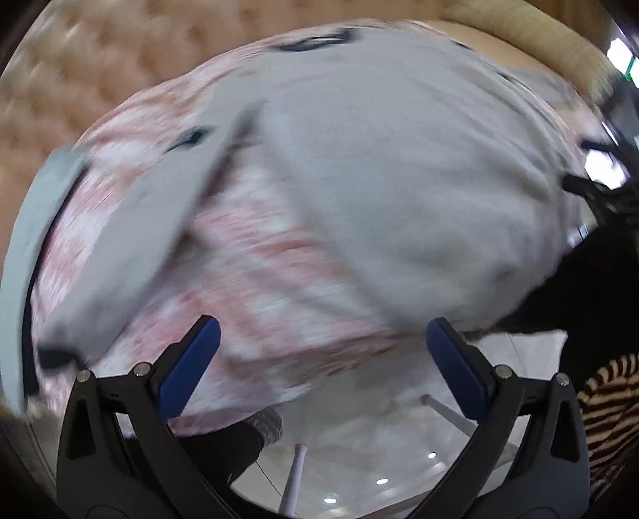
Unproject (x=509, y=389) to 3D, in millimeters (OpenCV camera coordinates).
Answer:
(59, 43, 53)

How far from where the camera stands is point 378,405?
0.561 metres

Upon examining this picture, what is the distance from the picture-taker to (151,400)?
0.050 m

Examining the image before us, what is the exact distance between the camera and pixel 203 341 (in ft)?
0.305

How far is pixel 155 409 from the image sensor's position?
4.7cm

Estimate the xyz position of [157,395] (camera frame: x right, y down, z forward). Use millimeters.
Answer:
(-52, 45, 55)

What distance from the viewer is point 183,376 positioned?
7.3 centimetres

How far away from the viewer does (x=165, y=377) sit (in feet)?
0.203

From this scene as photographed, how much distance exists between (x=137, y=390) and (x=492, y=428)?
10.3 centimetres

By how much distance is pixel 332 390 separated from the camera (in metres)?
0.587

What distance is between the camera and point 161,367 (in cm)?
6.7

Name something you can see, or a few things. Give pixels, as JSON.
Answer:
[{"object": "sweater", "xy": [399, 192]}, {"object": "floral cloth", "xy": [271, 280]}, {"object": "zebra-striped fabric", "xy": [611, 418]}]
